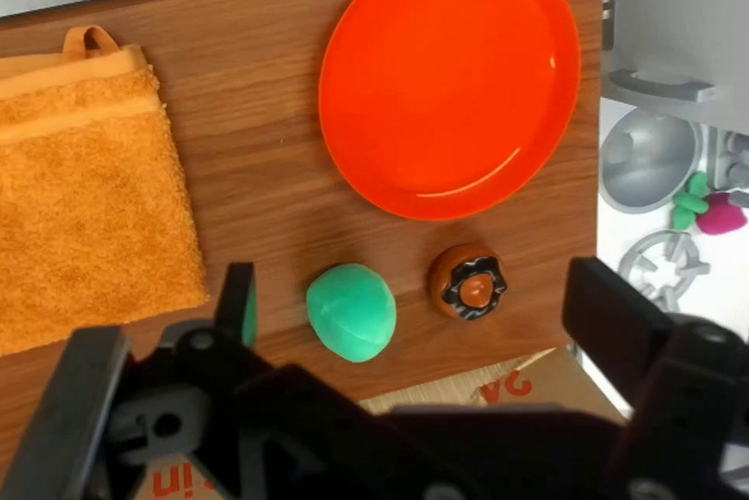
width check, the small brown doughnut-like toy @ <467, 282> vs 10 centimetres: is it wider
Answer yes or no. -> No.
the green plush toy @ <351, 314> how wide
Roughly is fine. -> Edge to edge, the green plush toy @ <351, 314> spans 6 centimetres.
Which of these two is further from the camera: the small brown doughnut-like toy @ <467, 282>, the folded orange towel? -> Comparing how far the small brown doughnut-like toy @ <467, 282> and the folded orange towel are from the camera, the farther is the small brown doughnut-like toy.
